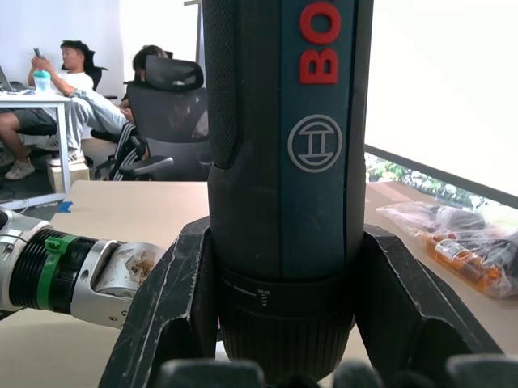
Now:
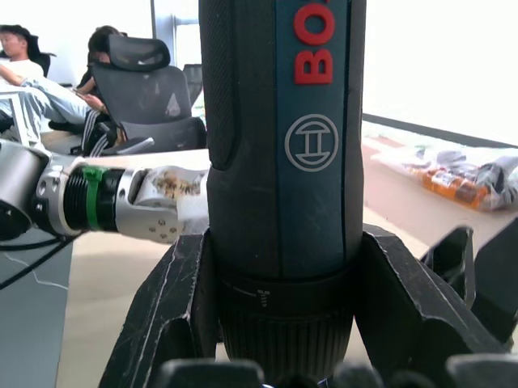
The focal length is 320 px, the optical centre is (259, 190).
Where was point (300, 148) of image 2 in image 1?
moved
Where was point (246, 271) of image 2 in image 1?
on the gripper
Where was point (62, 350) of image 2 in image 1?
out of view
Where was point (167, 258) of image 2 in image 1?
on the gripper
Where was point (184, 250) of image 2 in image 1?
on the gripper
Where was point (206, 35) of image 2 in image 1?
on the gripper
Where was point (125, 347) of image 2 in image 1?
on the gripper
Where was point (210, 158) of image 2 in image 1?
on the gripper
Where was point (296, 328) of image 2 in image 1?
on the gripper
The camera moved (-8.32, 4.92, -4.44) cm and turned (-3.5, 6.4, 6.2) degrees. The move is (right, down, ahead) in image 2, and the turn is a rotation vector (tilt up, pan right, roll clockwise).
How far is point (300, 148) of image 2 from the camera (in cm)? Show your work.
Same point in image 1: it moved, so can't triangulate
Depth by eye ≈ 6.3 cm
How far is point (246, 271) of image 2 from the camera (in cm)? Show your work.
Same point in image 1: it moves with the camera, so can't triangulate
Depth by eye ≈ 7.3 cm
